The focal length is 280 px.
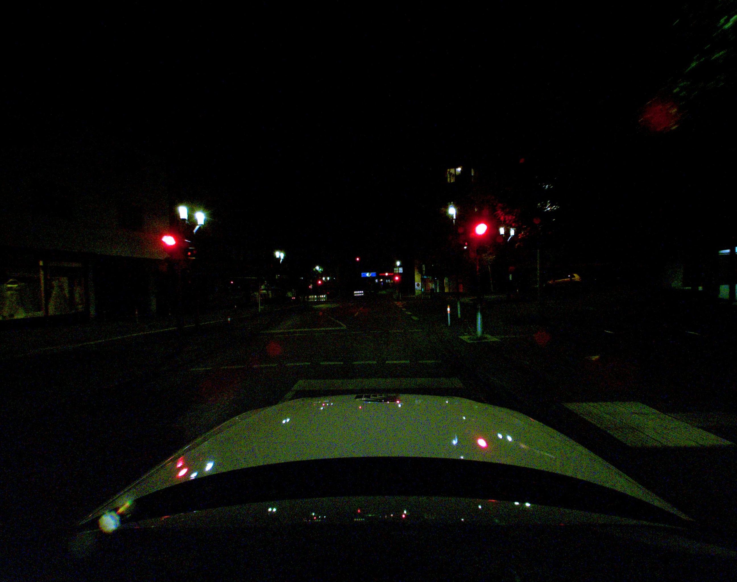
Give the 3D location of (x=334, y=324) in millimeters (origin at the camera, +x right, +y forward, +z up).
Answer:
(-1753, 12460, -1581)

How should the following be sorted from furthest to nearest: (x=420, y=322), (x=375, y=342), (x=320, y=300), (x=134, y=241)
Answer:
(x=320, y=300) → (x=134, y=241) → (x=420, y=322) → (x=375, y=342)

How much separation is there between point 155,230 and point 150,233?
429 millimetres

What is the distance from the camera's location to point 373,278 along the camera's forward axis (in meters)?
63.5

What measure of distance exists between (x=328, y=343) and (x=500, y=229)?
551 cm

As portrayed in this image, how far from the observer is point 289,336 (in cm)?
961

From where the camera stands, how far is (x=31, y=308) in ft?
41.9

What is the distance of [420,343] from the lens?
7.70 metres

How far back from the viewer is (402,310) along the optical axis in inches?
741

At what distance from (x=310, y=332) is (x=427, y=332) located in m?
4.29

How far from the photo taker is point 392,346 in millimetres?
7334

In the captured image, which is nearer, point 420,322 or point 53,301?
point 420,322

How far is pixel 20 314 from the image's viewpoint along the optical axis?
11835 millimetres

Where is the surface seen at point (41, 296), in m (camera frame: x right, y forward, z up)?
(-15.86, 13.19, -0.33)

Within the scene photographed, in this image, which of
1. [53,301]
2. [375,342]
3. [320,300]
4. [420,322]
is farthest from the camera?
[320,300]

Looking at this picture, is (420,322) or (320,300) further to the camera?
(320,300)

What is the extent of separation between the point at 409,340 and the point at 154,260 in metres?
18.2

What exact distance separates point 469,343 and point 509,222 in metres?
3.20

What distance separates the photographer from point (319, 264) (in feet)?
130

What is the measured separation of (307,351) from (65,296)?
1470 cm

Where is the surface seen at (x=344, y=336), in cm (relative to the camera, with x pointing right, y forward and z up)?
(-95, 907, -154)

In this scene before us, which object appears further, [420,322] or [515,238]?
[420,322]

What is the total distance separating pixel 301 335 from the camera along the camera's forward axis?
977 centimetres
